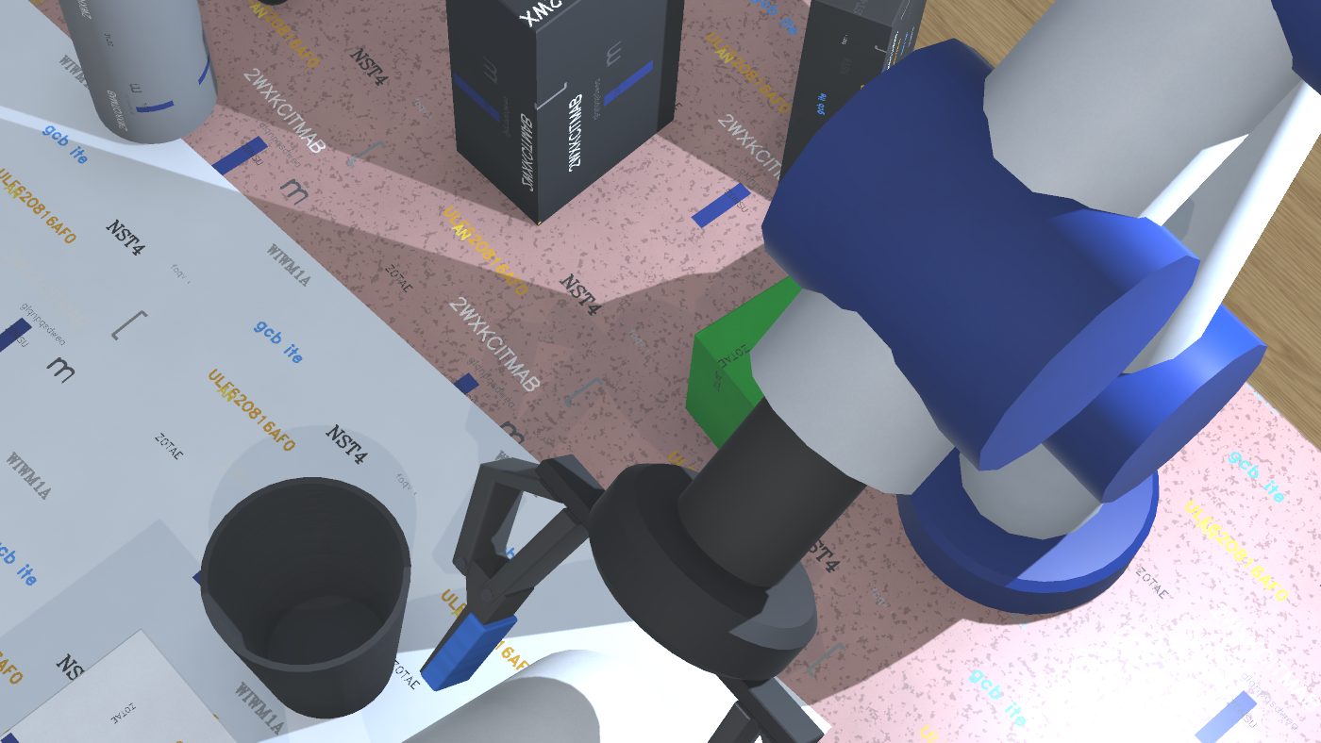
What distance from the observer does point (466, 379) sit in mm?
1001

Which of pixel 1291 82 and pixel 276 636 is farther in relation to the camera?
pixel 276 636

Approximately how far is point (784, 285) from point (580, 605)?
174mm

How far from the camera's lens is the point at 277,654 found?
92.8 centimetres

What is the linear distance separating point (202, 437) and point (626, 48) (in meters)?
0.27

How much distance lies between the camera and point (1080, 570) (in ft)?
3.06

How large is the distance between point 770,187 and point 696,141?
46 millimetres

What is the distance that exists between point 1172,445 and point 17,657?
51.3 cm

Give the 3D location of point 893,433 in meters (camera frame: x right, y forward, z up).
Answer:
(0.070, 0.624, -0.019)

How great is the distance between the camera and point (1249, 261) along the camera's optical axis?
2.01m

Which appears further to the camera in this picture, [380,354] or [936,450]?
[380,354]

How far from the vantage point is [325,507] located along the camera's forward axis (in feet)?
2.88

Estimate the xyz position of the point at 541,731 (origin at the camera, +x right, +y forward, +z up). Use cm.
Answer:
(-4.1, 71.5, -12.4)

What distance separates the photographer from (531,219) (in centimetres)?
104.2

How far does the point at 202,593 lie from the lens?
0.84m

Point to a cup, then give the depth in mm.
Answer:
(310, 592), 936 mm

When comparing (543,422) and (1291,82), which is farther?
(543,422)

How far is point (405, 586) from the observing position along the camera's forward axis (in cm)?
84.4
